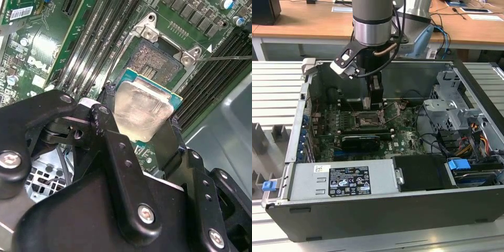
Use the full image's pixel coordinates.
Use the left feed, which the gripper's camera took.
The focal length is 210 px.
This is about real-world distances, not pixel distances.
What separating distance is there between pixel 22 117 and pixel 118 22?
0.491ft

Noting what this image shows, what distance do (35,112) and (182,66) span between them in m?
0.168

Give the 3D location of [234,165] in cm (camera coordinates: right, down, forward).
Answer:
(9.8, 3.5, 18.8)

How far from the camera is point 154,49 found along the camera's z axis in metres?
0.203

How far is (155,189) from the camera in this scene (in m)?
0.084

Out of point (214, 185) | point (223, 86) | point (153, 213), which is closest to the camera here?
point (153, 213)

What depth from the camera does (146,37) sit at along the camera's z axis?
193 millimetres

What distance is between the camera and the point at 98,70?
21.6 cm

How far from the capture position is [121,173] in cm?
7.2

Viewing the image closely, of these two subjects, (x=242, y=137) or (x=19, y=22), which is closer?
(x=19, y=22)

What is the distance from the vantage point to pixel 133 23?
0.192 meters

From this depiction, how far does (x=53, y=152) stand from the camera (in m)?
0.300

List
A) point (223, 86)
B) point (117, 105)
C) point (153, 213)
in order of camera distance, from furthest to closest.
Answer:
1. point (223, 86)
2. point (117, 105)
3. point (153, 213)

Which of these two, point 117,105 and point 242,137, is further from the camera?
point 242,137

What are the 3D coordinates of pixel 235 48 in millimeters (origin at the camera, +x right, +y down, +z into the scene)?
(107, -76, 201)

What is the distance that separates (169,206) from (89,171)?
1.48 inches

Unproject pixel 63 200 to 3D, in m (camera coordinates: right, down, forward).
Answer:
(-0.018, 0.022, 0.061)

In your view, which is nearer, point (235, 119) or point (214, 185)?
point (214, 185)

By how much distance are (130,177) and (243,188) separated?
13.9 centimetres

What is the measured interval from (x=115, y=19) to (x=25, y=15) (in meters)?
0.076

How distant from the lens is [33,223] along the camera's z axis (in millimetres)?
52

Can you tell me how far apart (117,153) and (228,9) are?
18.3 centimetres

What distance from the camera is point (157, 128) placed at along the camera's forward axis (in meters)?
0.155
